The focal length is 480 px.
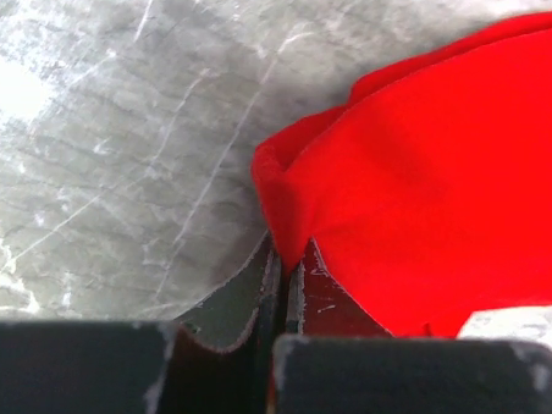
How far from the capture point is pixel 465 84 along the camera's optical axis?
0.19 meters

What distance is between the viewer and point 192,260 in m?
0.20

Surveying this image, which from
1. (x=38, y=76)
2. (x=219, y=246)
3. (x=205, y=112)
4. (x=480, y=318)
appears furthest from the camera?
(x=480, y=318)

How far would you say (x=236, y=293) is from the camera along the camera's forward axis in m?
0.10

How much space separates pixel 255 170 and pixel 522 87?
0.12 metres

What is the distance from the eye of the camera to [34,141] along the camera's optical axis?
166 mm

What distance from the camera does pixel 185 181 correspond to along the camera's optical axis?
18.7 centimetres

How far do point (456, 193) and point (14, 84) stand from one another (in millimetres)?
175

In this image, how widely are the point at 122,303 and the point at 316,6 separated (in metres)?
0.14

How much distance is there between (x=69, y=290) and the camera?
193mm

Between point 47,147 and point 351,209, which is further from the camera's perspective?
point 351,209

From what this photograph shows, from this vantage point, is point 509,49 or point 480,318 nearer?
point 509,49

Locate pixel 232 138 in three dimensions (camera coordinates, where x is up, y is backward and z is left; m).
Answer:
(0.027, -0.186, 0.016)

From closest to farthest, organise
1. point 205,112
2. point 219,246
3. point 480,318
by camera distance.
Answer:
1. point 205,112
2. point 219,246
3. point 480,318

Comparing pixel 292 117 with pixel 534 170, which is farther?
pixel 534 170

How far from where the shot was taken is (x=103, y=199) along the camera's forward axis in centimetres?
18.1

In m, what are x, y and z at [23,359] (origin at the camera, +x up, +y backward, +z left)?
(-0.010, -0.034, 0.017)

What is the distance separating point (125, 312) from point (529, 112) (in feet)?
0.65

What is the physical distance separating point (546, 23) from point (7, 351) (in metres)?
0.23

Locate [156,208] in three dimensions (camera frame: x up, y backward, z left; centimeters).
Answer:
(0.0, -18.9, 4.6)

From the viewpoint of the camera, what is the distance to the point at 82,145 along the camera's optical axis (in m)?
0.17

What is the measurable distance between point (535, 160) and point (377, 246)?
88 mm

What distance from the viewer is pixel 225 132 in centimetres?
18.3
